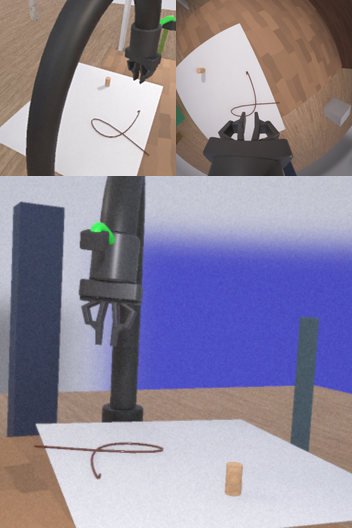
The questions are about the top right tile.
Depth of the cylinder at (200,70) from the viewer, in cm? Tell me briefly.
Roughly 23.5 centimeters.

Give the depth of point (283,25) relative to the camera. Report lengths in cm. Answer in a sentence.
Its depth is about 27.8 centimeters.

Work out whether point (275,122) or point (315,135) is the more distant one. Tell me briefly.
Probably point (315,135).

How far does the camera sit from point (294,106), in cm? Answer in a sentence.
Its depth is about 36.7 centimeters.

What's the camera's distance to point (191,29), in cm? Answer in a sentence.
It's roughly 20.7 centimeters from the lens.

